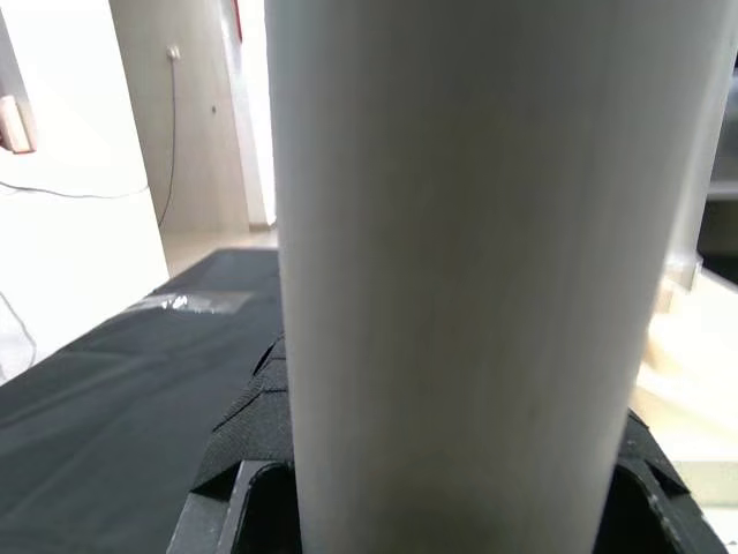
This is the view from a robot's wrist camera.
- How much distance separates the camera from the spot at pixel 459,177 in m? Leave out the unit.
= 0.044
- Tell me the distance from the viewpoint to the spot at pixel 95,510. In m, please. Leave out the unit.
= 0.279
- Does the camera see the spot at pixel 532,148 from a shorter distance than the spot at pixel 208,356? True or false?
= True.
